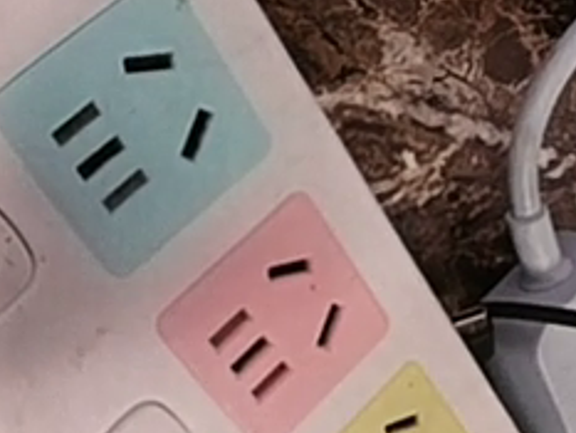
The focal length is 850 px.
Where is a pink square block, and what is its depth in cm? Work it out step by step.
Position in the image: (275, 325)
Opposite edges: (206, 389), (349, 259)
Size in the image = sqrt((349 - 206)^2 + (389 - 259)^2) = 193 px
Real size: about 3.3 cm
Distance = focal length * real size / size in the image = 850 * 3.3 / 193 = 14.5 cm
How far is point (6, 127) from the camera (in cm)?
11.0
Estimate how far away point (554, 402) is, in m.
0.187
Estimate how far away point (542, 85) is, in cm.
18.5
